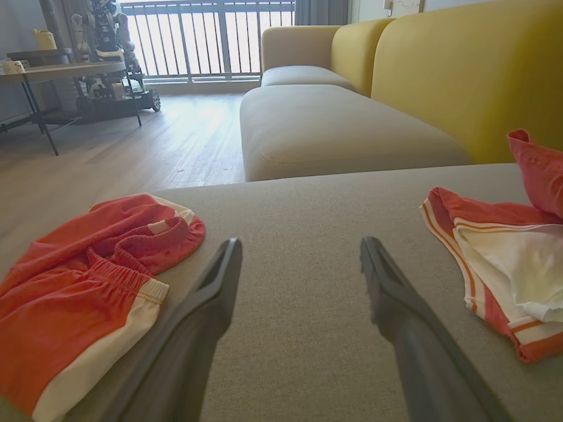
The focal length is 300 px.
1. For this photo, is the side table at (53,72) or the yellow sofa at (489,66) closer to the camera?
The yellow sofa
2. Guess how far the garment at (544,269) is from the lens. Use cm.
24cm
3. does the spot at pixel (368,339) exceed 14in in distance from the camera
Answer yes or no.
No
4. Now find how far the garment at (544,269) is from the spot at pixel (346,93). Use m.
1.23m
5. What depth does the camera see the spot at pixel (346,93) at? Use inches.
52in
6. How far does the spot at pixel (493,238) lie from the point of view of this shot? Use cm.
27cm
